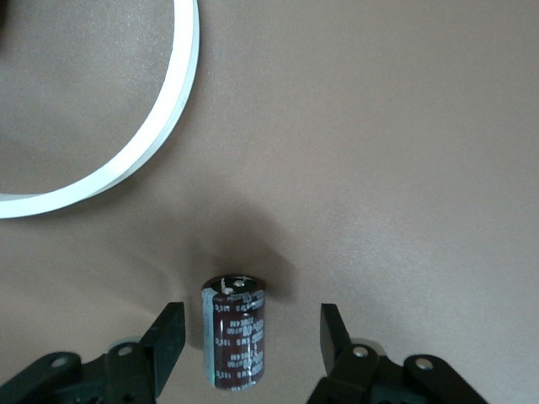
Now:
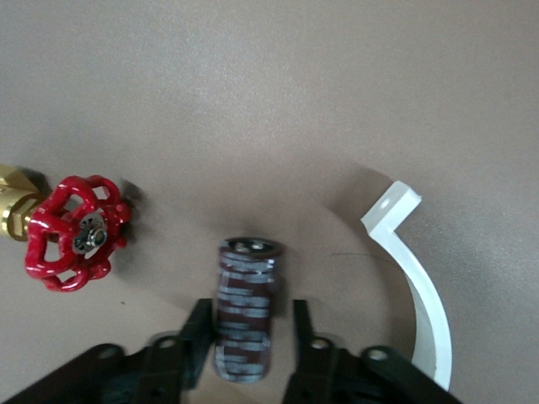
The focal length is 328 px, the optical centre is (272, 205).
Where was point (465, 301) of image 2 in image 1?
[239, 38]
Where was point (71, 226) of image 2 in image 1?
out of view
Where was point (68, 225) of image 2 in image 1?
out of view
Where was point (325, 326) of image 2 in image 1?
[79, 28]
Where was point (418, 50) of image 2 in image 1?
out of view
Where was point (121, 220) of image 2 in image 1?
out of view
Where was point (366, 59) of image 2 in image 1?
out of view
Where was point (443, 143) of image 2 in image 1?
out of view
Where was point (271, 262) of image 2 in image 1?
moved
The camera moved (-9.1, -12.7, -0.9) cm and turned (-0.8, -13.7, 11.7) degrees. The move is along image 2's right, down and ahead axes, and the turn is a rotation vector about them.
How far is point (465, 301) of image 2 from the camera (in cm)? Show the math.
In image 1: (239, 38)
Lens distortion: small
With the camera's turn undone = (239, 38) rotated by (0.8, 13.7, -11.7) degrees = (283, 36)
Disparity in y = 36 − 301 = -265 px
Pixels from centre = 36 − 205 = -169 px
Depth = (focal length × move down − pixels from centre × move ahead) / disparity = (328 × (-12.7) − (-169) × (-0.9)) / (-265) = (-4165.6 − 152.1) / (-265) = -4317.7 / (-265) = 16.3 cm
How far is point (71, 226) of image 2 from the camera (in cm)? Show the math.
In image 1: out of view, so can't triangulate
Depth ≈ 12.6 cm
